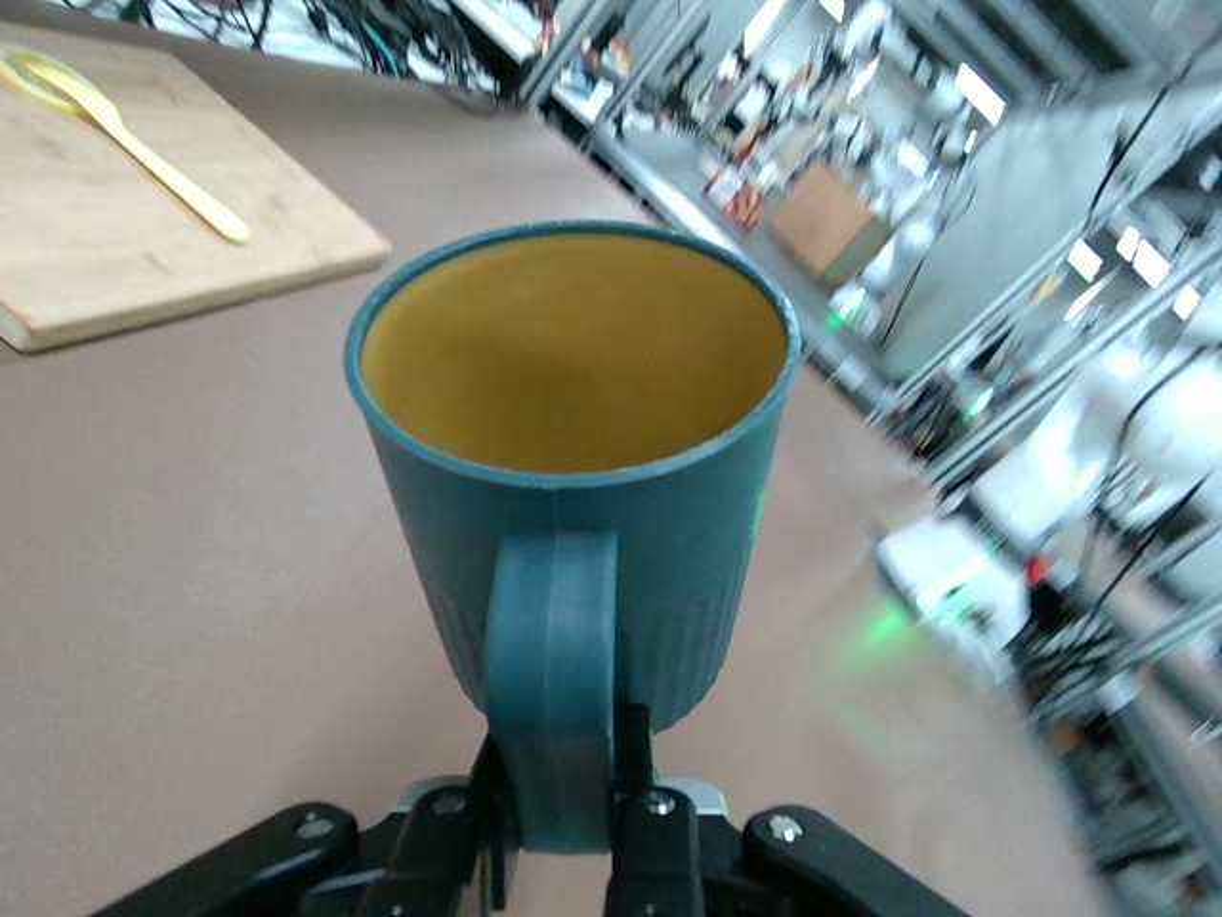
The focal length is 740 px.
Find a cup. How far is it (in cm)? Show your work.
Location: (569, 386)
Edge pixels: (527, 225), (698, 702)
Size in the image = √((698 − 527)² + (702 − 225)²) = 507 px
True size ≈ 10.3 cm
Distance = focal length × true size ÷ size in the image = 740 × 10.3 ÷ 507 = 15.0 cm
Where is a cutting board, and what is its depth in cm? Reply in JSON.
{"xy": [104, 253], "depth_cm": 39.3}
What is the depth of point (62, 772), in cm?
23.7
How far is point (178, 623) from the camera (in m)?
0.295
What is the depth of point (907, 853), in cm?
52.7
